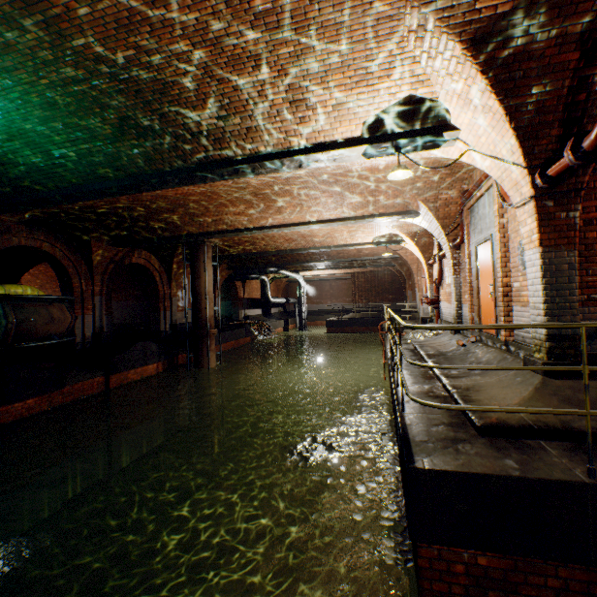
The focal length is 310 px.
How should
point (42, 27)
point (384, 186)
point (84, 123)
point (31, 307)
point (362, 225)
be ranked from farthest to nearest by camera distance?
point (362, 225) → point (384, 186) → point (31, 307) → point (84, 123) → point (42, 27)

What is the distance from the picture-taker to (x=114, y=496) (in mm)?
10518

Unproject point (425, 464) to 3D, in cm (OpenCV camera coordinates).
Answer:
(122, 158, 295)

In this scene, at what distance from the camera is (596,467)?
9.11ft

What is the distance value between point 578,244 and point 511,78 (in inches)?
99.5

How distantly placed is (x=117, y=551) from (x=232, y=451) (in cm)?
623

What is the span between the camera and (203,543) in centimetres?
921

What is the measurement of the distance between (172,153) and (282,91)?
2.58m

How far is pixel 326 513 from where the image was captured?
9.83 meters

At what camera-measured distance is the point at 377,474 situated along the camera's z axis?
11.1 m

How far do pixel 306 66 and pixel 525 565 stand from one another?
594 centimetres

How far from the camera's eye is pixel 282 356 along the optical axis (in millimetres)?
30859

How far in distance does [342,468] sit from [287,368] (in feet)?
83.0

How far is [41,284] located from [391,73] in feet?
78.6

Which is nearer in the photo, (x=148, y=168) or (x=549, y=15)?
(x=549, y=15)

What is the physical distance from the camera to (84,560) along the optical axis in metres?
8.31

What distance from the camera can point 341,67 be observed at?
4142 mm

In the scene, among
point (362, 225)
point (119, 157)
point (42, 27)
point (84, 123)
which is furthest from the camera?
point (362, 225)

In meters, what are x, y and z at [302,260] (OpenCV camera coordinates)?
(0.30, -2.58, 20.83)

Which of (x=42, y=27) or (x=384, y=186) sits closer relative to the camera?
(x=42, y=27)

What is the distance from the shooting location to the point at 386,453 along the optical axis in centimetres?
1231

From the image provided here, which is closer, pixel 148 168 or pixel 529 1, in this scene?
pixel 529 1

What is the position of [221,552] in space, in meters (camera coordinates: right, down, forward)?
(-2.17, 7.19, 8.81)
